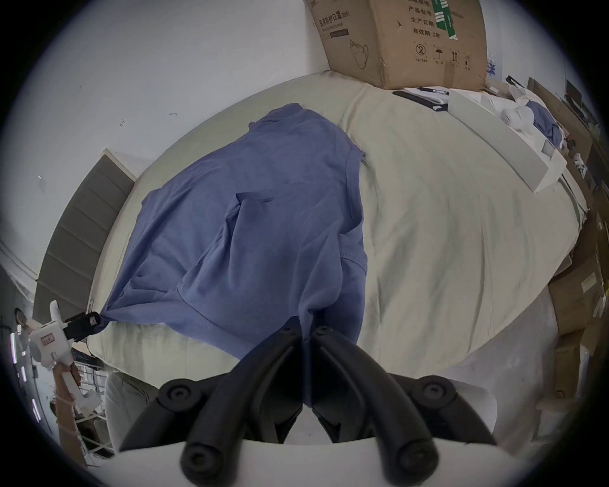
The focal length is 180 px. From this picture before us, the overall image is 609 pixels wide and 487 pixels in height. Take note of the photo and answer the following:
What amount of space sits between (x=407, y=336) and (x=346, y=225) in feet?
0.417

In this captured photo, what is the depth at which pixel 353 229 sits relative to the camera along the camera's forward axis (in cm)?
18.6

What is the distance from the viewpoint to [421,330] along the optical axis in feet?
0.412

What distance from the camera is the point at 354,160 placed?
8.94 inches

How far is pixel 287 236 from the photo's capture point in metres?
0.201

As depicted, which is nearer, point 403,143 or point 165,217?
point 403,143

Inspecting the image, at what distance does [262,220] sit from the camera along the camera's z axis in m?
0.220

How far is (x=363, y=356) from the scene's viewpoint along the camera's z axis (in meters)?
0.064

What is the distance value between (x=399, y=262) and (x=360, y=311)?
0.062 metres

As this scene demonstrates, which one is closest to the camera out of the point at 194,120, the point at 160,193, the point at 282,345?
the point at 282,345

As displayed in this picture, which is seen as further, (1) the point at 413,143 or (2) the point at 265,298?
(1) the point at 413,143

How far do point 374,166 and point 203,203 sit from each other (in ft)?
0.972

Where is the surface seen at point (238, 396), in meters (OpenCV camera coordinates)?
(-0.022, 0.050, 0.043)

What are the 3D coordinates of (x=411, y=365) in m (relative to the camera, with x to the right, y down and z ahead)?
(0.092, 0.105, 0.115)

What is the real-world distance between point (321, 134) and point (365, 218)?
0.630ft

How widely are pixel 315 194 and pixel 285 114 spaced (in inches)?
11.40

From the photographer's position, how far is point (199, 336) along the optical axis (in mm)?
172

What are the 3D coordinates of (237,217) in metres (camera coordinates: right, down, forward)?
(-0.090, -0.035, 0.231)

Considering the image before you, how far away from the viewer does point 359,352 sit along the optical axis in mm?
67

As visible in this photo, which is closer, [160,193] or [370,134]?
[370,134]

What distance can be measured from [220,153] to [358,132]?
1.011ft

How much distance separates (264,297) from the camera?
173 millimetres

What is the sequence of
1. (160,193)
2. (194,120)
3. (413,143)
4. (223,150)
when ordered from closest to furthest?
(413,143) < (223,150) < (160,193) < (194,120)
